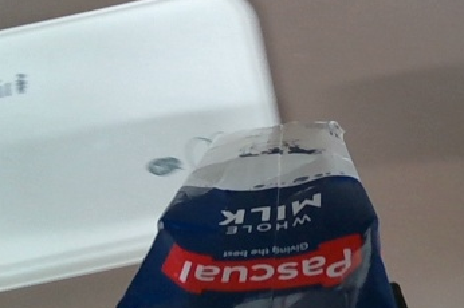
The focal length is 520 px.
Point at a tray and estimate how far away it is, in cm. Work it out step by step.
Location: (73, 139)
Opposite edges: (54, 19), (108, 270)
Size in the image = √((108 - 54)² + (270 - 19)²) = 257 px
True size ≈ 22.4 cm
Distance from the camera = focal length × true size / size in the image = 520 × 22.4 / 257 = 45.3 cm
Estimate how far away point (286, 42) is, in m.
0.415
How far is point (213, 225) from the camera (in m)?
0.166
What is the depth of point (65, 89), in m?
0.409
